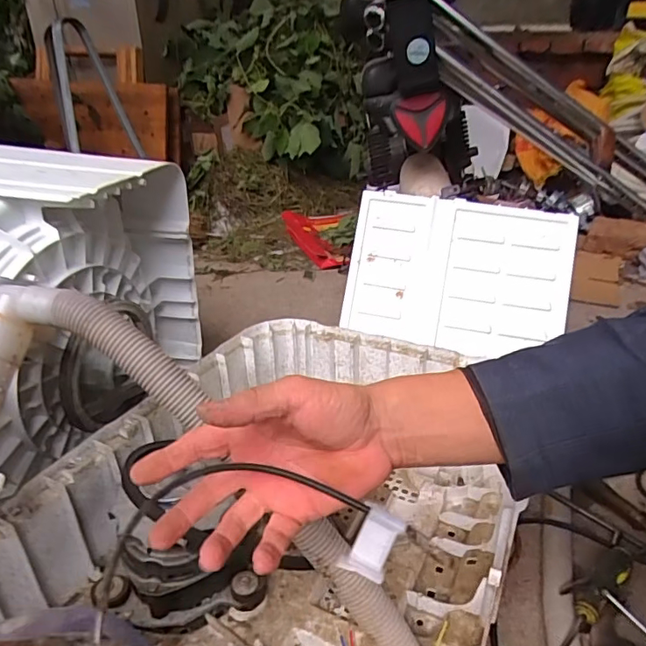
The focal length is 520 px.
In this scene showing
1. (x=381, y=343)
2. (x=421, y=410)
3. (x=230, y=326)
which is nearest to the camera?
(x=421, y=410)

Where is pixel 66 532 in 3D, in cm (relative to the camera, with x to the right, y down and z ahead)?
(-26.2, 21.4, 53.0)

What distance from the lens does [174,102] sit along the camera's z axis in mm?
1537

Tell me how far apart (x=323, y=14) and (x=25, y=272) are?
1.540 m

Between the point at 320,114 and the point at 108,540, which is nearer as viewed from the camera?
the point at 108,540

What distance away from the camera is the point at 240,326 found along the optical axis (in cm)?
118.4

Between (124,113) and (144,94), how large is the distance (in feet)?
0.323

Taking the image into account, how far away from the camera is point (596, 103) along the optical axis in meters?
1.792

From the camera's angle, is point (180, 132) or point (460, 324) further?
point (180, 132)

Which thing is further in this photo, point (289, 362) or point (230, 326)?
point (230, 326)

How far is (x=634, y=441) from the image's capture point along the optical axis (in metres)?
0.331

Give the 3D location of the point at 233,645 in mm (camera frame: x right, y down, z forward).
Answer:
(-84, 303, 487)

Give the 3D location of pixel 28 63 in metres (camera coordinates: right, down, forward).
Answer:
(-0.966, -0.851, 1.704)

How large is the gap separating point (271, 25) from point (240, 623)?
1581mm

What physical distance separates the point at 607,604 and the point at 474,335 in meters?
0.400

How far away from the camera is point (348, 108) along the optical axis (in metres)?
1.742

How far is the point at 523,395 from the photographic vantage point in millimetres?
343

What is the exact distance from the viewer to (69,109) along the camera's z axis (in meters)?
1.340

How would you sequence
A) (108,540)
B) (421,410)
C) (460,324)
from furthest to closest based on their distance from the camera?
(460,324) → (108,540) → (421,410)

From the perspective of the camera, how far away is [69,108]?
4.397 feet

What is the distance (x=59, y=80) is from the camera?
1302mm

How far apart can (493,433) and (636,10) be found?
6.888 feet

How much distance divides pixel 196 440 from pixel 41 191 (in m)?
0.362
